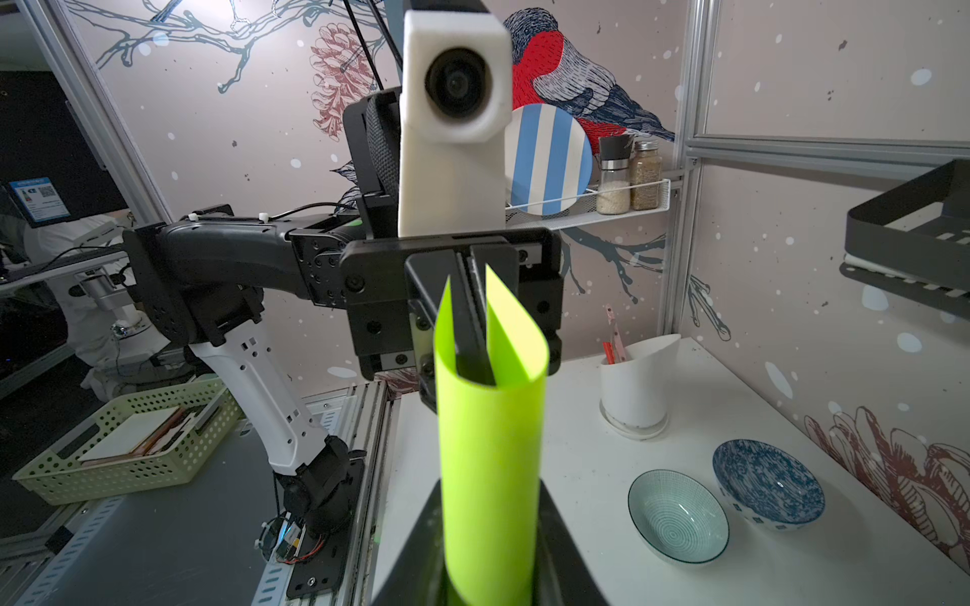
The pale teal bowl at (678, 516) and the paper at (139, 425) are one hundred seven centimetres apart.
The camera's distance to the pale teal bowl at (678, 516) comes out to forty-six centimetres.
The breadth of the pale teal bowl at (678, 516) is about eleven centimetres.
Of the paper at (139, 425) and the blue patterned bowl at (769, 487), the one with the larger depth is the paper.
